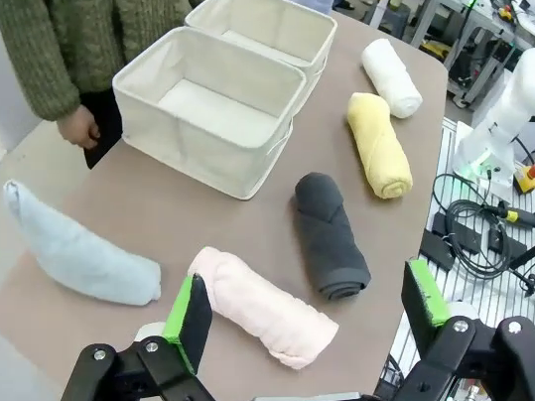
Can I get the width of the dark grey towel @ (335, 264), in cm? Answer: I'd estimate 7.5 cm.
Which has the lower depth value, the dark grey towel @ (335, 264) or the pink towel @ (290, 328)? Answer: The pink towel is closer to the camera.
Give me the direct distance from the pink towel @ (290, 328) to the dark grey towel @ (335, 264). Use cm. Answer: roughly 11.8 cm
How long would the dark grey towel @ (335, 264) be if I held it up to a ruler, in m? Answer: I'd guess 0.205 m.
